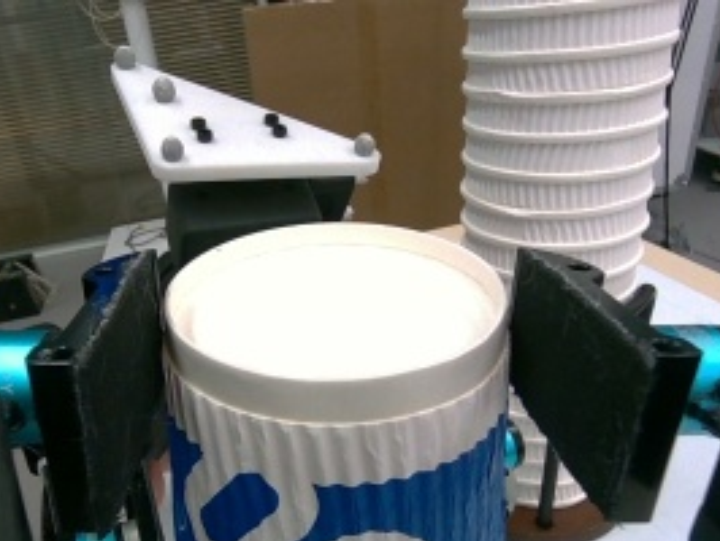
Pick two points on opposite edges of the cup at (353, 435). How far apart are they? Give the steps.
Actual span ≈ 5.4 cm
Edges: (171, 435), (504, 435)
Span in pixels = 504 - 171 = 333 px
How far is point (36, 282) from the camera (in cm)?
209.9
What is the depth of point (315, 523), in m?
0.09
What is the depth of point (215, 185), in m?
0.17
